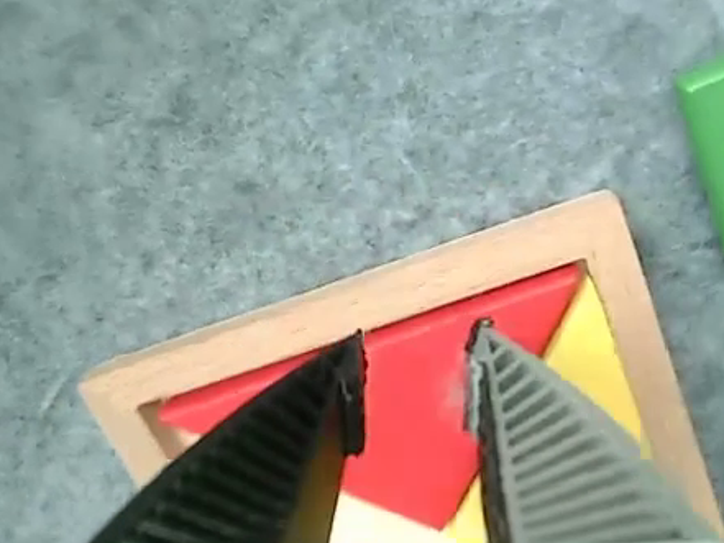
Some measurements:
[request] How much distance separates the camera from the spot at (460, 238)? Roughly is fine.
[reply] 0.15 m
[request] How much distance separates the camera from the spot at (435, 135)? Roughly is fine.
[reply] 0.14 m
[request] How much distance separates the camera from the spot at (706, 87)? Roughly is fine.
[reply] 0.12 m
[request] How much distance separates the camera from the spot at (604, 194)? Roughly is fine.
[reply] 0.14 m
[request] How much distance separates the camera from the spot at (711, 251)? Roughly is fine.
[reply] 0.14 m
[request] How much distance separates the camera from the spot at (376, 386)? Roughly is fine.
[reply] 0.15 m
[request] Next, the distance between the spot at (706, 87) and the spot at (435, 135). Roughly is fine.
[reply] 0.05 m
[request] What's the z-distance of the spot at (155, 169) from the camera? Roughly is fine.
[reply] 0.15 m
